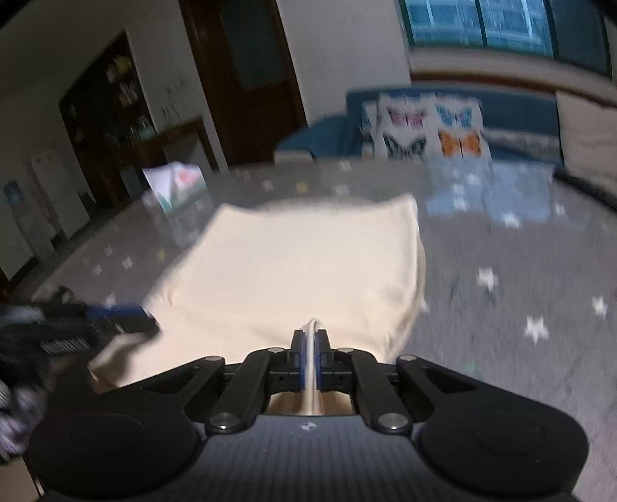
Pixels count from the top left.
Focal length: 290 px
**Question:** What distance separates the spot at column 523, row 334 from the camera?
**Answer:** 6.7 inches

**Question:** From this vantage point, how far off is the cream garment at column 293, row 270?
**Answer:** 11.5 inches

**Question:** Please compare the spot at column 461, row 246 and the spot at column 326, row 138 and say which is nearer to the camera.
**Answer:** the spot at column 461, row 246

**Question:** State how much farther from the camera the spot at column 132, row 131 is than the spot at column 177, row 317.
**Answer:** 74.0 inches

**Question:** Which of the spot at column 110, row 296 and the spot at column 195, row 155 is at the front, depth-wise?
**Answer:** the spot at column 110, row 296

